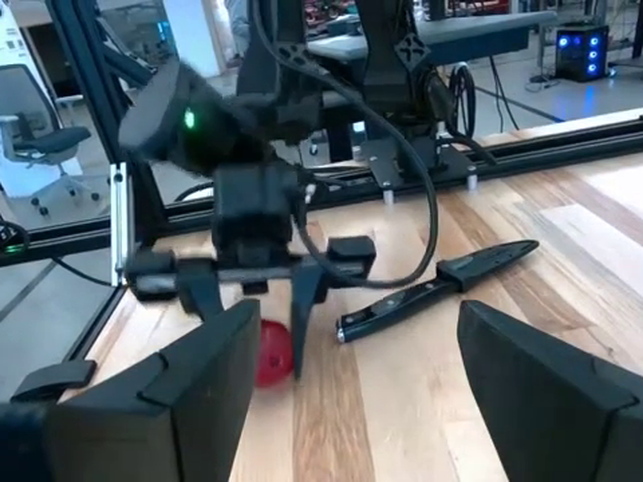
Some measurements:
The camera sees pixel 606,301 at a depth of 32.5 cm.
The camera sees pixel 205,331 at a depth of 8.5 cm.
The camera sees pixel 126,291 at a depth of 46.6 cm.
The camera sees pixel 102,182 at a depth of 353.0 cm.
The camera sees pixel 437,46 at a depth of 86.3 cm.
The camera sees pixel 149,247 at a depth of 55.5 cm.
